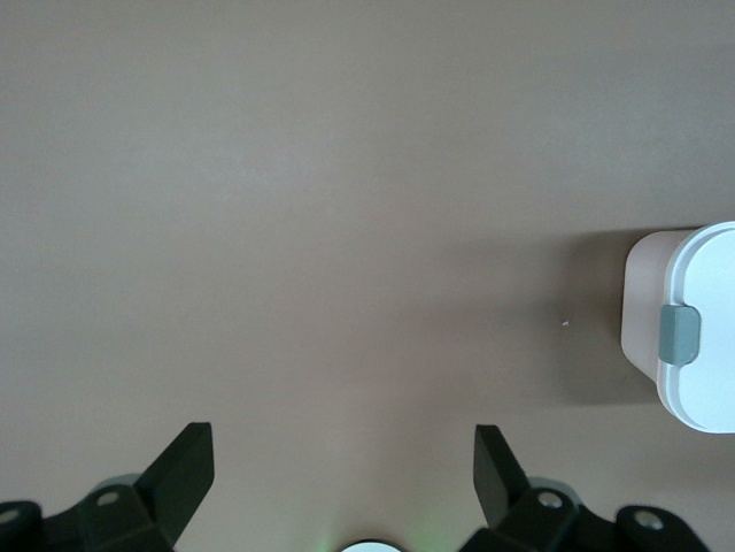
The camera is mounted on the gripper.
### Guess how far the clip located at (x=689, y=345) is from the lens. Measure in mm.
481 millimetres.

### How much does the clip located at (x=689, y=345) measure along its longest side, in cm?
Probably 7 centimetres.

